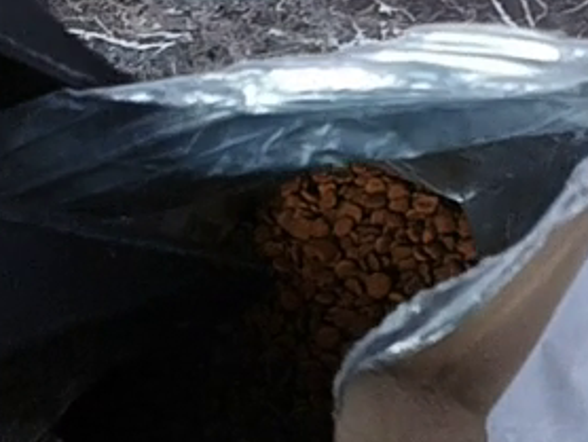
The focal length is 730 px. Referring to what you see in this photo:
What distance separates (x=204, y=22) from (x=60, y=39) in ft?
1.313

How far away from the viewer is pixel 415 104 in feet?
0.292

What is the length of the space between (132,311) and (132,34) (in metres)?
0.434

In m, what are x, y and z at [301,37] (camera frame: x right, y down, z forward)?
(0.004, -0.118, 0.458)

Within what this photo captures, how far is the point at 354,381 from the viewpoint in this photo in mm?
83

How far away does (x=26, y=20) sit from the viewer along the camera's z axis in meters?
0.090

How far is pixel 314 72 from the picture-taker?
0.088 meters

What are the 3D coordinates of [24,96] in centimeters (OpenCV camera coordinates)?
(-3.6, -1.6, 9.2)

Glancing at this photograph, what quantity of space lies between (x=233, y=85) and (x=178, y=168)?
0.014m

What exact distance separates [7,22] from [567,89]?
0.071m

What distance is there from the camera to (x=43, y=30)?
3.61 inches

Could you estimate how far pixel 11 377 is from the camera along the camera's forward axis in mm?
72

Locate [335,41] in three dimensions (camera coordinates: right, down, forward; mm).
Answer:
(26, -114, 451)

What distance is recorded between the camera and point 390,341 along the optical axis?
83 mm

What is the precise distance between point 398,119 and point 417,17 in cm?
37.6

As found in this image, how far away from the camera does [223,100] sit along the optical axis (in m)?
0.091

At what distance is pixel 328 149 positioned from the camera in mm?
98
